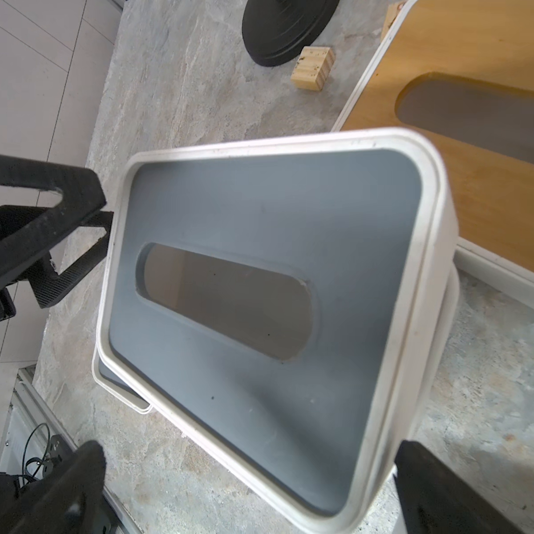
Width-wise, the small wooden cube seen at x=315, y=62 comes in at 3.3 centimetres.
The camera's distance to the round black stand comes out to 31.1 centimetres.
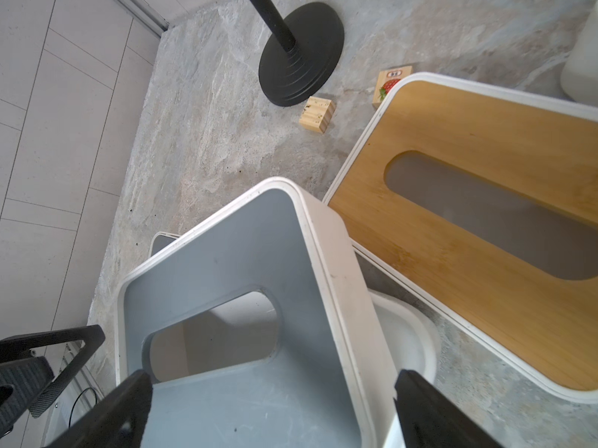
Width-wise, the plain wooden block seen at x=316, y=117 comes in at 3.4 centimetres.
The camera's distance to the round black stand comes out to 30.7 centimetres.
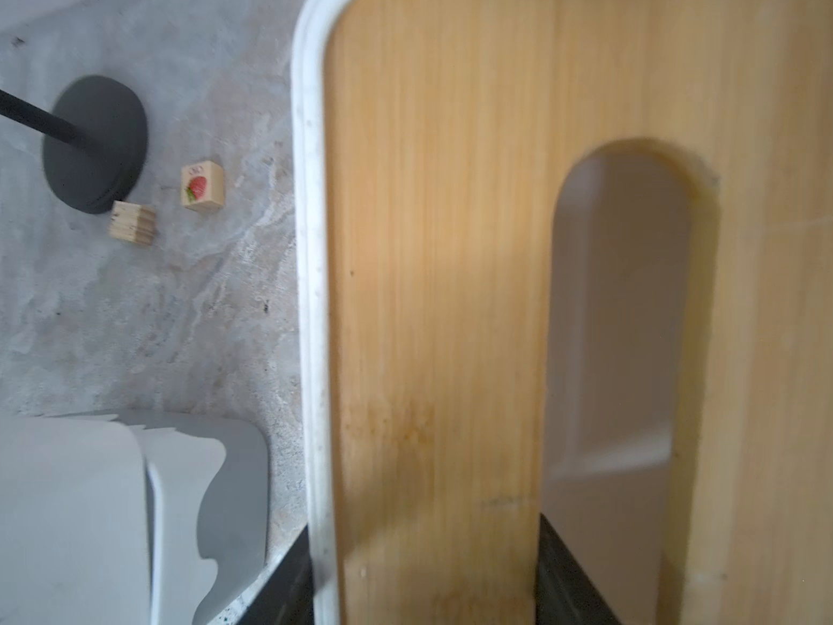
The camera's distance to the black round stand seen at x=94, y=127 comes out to 32.3 centimetres.
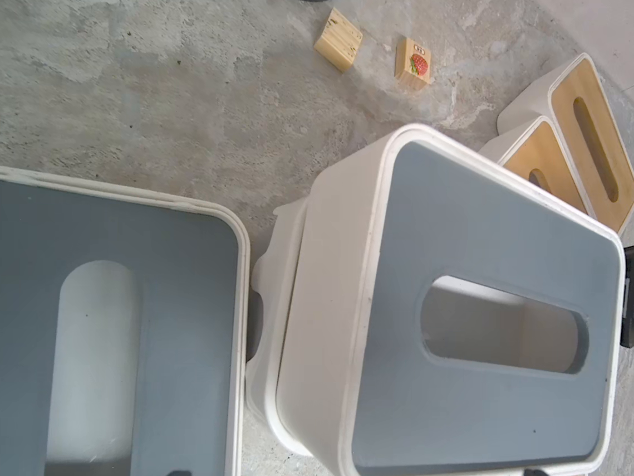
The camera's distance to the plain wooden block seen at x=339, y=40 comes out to 28.4 centimetres.
